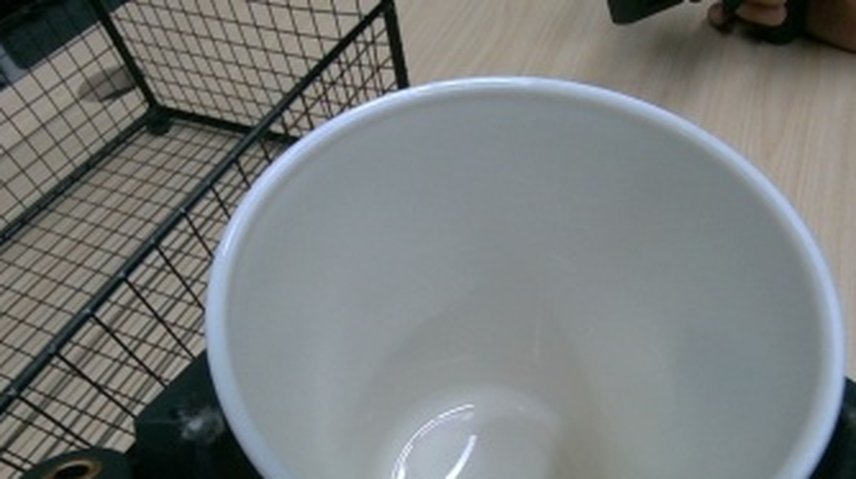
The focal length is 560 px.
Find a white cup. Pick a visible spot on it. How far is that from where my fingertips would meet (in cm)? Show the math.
Where the fingertips would meet: pixel (490, 344), depth ≈ 11.4 cm
White cup: pixel (526, 334), depth ≈ 11.6 cm
Ahead = object depth - fingertip depth = 11.6 - 11.4 = 0.2 cm
Right of the fingertips ≈ 0.8 cm
Down from the fingertips ≈ -0.2 cm
Total distance = √(ahead² + right² + down²) = √(0.2² + 0.8² + (-0.2)²) = 0.8 cm
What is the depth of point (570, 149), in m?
0.077
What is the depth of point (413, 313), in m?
0.104
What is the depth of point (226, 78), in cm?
40.5
